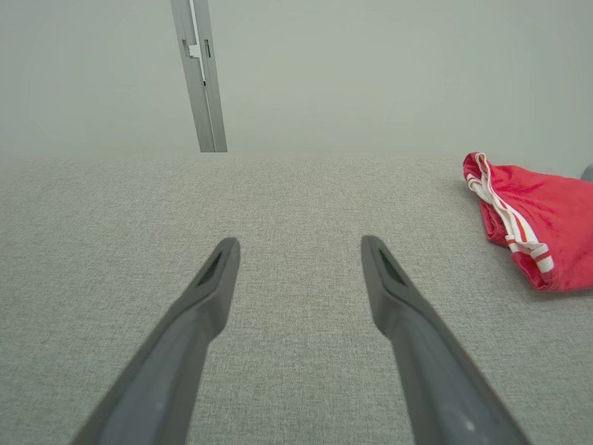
the striped garment located at column 572, row 240 distance from lens (inches): 9.5
depth at point column 578, row 96 (inches): 27.0
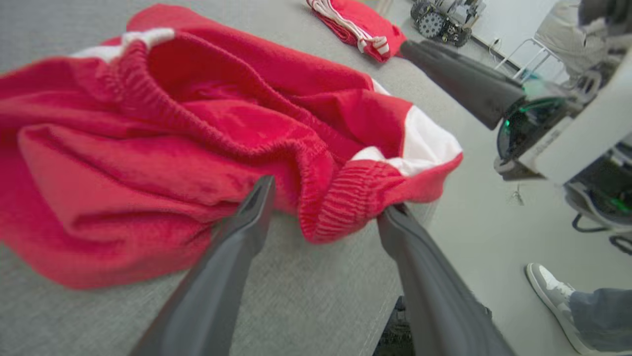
point column 346, row 333 distance from lens (inches): 5.7
depth at point column 486, row 50 (inches): 111.2
